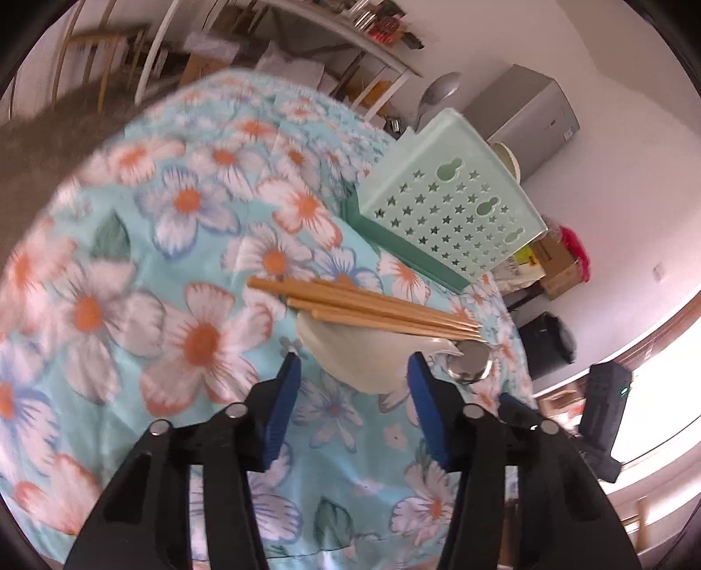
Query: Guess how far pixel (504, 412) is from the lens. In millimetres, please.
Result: About 185 millimetres from the camera.
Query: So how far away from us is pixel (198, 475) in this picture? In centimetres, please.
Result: Its depth is about 7.5 centimetres.
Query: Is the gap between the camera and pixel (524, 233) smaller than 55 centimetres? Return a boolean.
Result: true
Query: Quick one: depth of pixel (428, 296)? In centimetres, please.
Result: Roughly 24.7 centimetres.
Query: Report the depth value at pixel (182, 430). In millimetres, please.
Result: I'd estimate 66 millimetres.
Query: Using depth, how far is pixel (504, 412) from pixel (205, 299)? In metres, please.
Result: About 0.233 metres apart.
